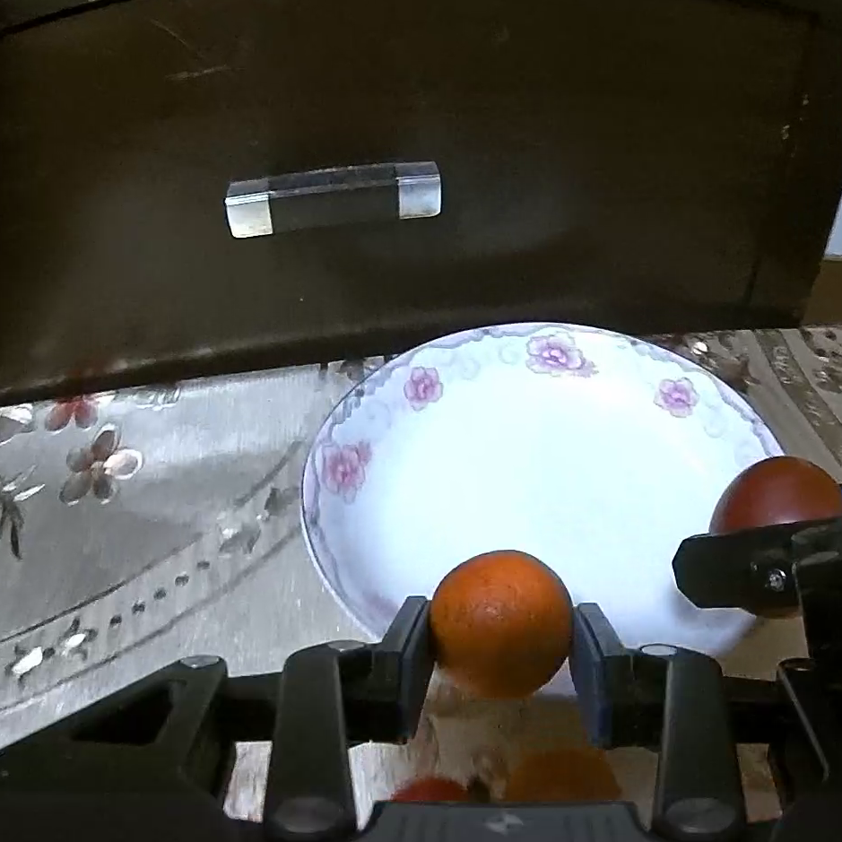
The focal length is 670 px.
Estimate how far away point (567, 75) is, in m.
0.25
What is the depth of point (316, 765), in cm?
6.9
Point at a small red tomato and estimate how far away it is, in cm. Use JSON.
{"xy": [783, 488], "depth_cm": 15.5}
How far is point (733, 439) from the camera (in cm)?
26.2
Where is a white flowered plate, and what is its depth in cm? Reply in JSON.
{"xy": [578, 447], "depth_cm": 28.3}
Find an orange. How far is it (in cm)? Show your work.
Location: (499, 617)
Endpoints: (500, 551), (500, 698)
Size in the image = 698 - 551 = 147 px
Physical size ~ 3.2 cm
Depth = focal length * physical size / size in the image = 670 * 3.2 / 147 = 14.6 cm
